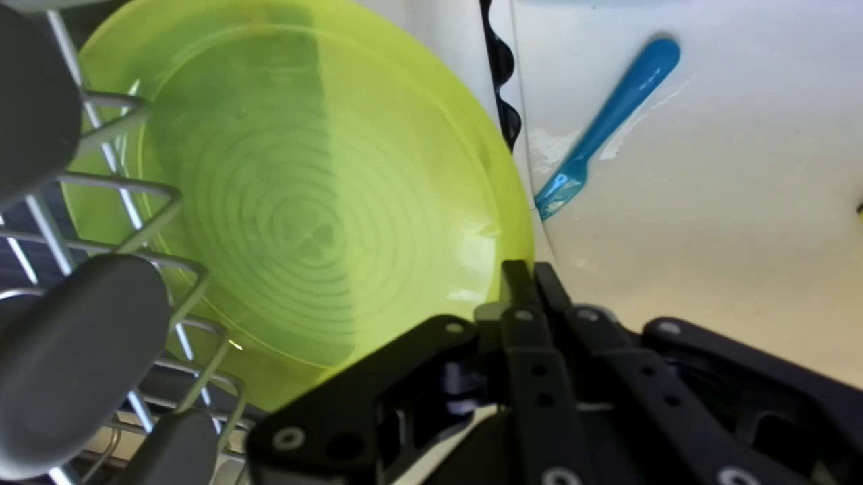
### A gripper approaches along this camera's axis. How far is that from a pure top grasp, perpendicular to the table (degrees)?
35°

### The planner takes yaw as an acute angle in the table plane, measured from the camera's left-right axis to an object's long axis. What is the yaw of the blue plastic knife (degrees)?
64°

